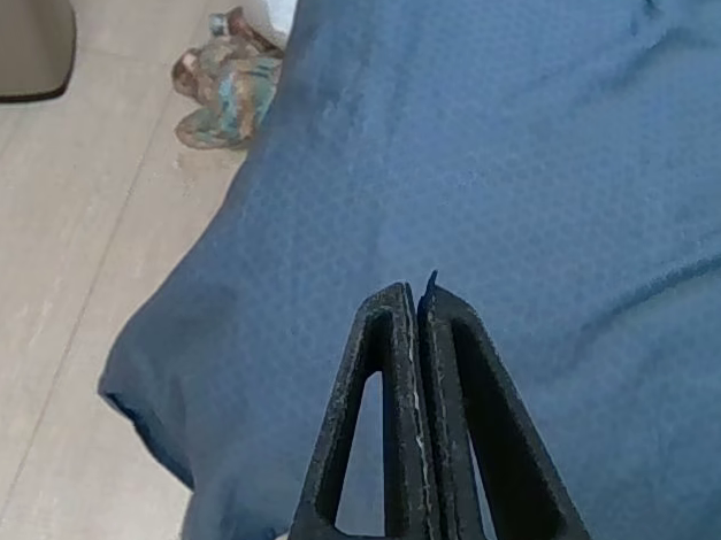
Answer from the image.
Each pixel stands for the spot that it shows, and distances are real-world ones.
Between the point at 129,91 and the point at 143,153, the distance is 152 mm.
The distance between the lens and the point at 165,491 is 1074 mm.
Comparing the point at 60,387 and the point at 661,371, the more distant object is the point at 60,387.
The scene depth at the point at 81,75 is 1479 mm.
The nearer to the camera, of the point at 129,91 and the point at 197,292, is the point at 197,292.
